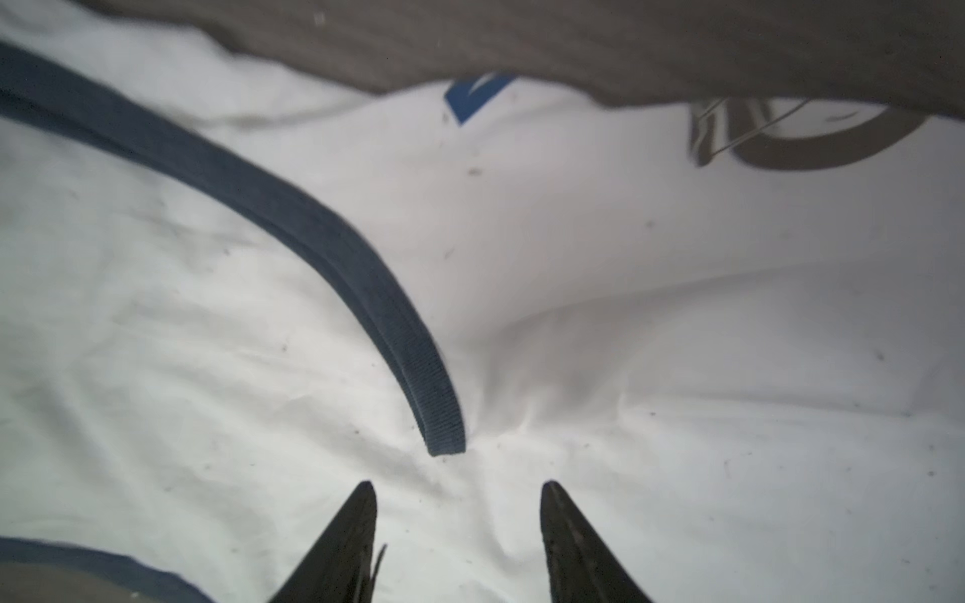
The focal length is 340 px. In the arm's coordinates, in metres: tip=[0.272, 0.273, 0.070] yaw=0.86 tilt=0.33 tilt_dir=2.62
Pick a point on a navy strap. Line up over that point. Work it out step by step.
Navy strap: pixel (373, 294)
Spot straight below the gripper: (468, 404)
Gap right in the picture: about -0.040 m
Gap up in the picture: about 0.047 m
Picture right, in the arm's axes = (cos(yaw), sin(yaw)) = (cos(0.86), sin(0.86)) = (0.652, 0.758)
Picture up, in the arm's axes = (-sin(yaw), cos(yaw)) = (-0.758, 0.652)
Move = gap right * picture right + gap up * picture up = -0.040 * (0.652, 0.758) + 0.047 * (-0.758, 0.652) = (-0.062, 0.000) m
Target = tip + move = (0.272, 0.273) + (-0.062, 0.000) = (0.210, 0.273) m
Length of the move = sqrt((-0.062)^2 + 0.000^2) = 0.062 m
Already lined up (within 0.02 m)? 0.062 >= 0.02, so no
